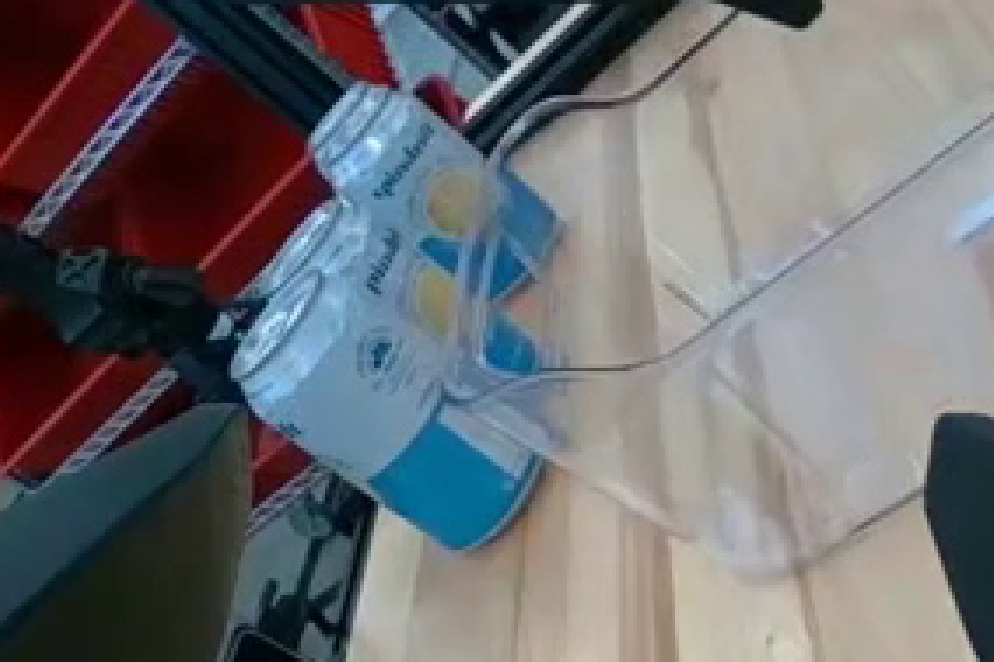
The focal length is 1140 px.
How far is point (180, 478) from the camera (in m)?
0.09
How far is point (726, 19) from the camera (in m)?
0.63
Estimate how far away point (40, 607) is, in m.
0.07
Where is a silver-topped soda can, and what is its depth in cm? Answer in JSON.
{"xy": [337, 366], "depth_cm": 42.5}
